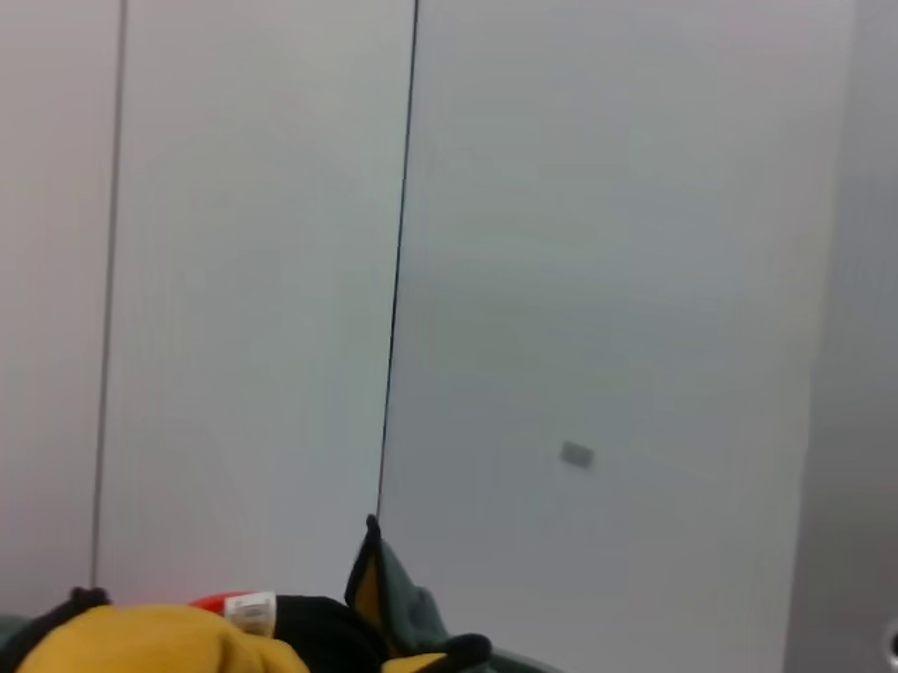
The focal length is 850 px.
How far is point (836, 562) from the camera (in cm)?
76.5
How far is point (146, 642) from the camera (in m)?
0.323
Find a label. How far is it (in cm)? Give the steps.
Location: (250, 613)
Edges: (223, 614), (275, 614)
Size in the image = 275 - 223 = 52 px
Physical size ≈ 2.2 cm
Depth = focal length · physical size / size in the image = 850 · 2.2 / 52 = 36.0 cm
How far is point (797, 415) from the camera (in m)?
0.770
